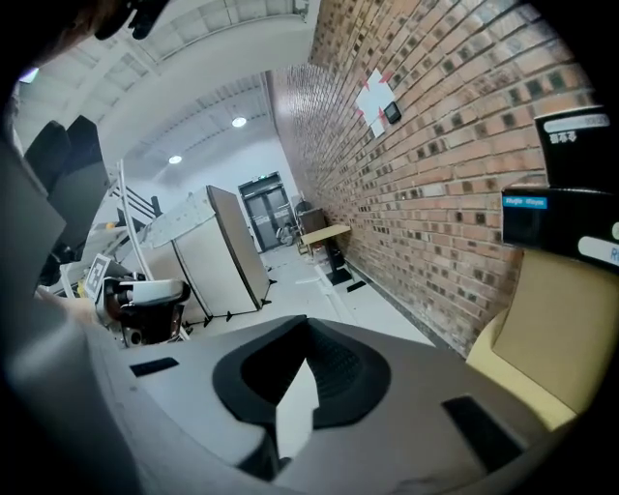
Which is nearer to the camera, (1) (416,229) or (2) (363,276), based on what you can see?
(1) (416,229)

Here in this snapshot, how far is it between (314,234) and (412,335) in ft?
5.162

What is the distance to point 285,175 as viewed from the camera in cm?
581.2

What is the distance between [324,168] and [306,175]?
147.2 centimetres

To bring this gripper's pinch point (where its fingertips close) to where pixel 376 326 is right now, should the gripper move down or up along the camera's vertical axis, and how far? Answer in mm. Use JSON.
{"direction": "down", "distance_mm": 622}

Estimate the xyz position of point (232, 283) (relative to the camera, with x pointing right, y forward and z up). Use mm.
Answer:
(-945, 1775, -505)

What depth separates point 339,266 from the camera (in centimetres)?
242.8

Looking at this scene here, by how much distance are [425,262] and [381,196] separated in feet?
1.680

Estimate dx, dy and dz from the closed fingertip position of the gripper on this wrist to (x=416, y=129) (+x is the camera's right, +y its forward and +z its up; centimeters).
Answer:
(48.8, 32.7, 55.5)

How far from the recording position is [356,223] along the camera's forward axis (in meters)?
1.509

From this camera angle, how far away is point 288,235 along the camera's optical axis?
5.839m

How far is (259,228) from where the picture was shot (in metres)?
6.176

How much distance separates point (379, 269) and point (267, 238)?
550.3cm

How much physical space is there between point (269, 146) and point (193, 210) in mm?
5456

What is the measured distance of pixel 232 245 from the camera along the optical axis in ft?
5.700

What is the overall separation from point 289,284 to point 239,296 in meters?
0.870

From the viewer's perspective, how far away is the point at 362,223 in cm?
136.5

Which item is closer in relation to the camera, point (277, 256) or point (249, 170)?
point (277, 256)

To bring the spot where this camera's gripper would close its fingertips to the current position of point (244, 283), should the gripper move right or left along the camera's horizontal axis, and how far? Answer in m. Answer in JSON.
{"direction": "left", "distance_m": 0.771}

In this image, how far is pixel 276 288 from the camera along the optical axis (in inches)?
95.93

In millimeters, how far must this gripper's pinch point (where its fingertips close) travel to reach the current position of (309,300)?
1794

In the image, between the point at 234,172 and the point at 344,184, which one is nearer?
the point at 344,184

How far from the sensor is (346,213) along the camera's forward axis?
5.476 feet

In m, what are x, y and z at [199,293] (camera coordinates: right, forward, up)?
(-1.569, 1.854, -0.720)

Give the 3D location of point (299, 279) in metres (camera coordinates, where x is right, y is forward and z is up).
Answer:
(-0.090, 2.479, -0.596)

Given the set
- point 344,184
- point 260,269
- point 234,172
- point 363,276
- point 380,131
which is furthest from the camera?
point 234,172

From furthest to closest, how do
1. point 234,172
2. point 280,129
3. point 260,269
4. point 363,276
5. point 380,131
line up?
point 234,172 → point 280,129 → point 260,269 → point 363,276 → point 380,131
